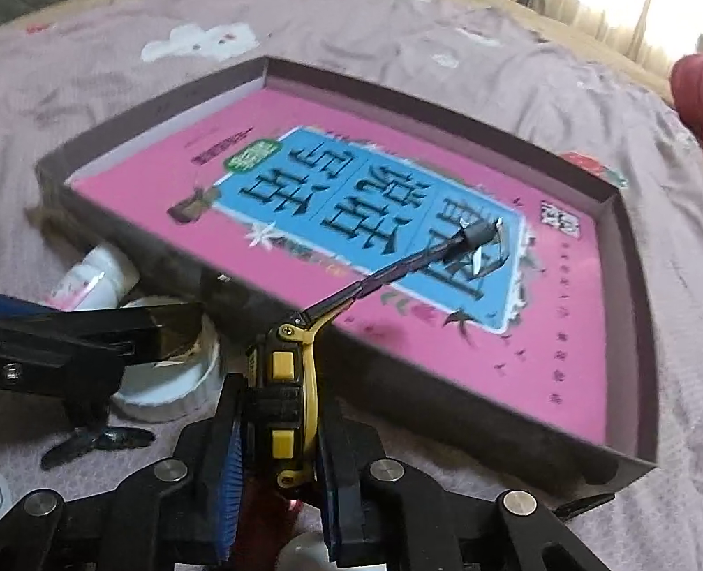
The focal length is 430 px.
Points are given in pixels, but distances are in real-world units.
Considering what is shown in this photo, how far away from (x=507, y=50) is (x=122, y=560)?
0.734 metres

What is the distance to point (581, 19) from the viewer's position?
1998mm

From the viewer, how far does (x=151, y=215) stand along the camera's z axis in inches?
7.76

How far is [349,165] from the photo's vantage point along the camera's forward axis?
0.263m

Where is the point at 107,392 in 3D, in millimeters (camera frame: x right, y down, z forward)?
(-74, 34, 114)

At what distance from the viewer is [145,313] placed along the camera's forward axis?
0.138 meters

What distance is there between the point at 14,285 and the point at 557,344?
0.257 m

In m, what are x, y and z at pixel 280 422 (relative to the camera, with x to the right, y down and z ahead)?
(-0.016, 0.033, 0.098)

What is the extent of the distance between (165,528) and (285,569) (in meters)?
0.061

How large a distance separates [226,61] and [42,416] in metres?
0.367

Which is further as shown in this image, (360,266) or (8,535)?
(360,266)

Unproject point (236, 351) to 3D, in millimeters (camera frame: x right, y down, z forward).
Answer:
(-45, 26, 165)

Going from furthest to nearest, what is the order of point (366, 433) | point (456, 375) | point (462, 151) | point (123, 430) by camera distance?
point (462, 151), point (456, 375), point (123, 430), point (366, 433)

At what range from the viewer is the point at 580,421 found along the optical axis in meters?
0.158

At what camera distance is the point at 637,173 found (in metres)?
0.373

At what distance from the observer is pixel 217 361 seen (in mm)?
153

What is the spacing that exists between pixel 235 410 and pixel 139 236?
0.092 metres

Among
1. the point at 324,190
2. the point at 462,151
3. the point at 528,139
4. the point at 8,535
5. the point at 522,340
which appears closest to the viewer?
the point at 8,535

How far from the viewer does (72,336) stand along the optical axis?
11.0 cm

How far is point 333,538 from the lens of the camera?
67 mm

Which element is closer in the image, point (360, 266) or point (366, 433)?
point (366, 433)

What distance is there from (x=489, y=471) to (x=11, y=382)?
0.157 m

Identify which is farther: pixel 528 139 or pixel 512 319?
pixel 528 139
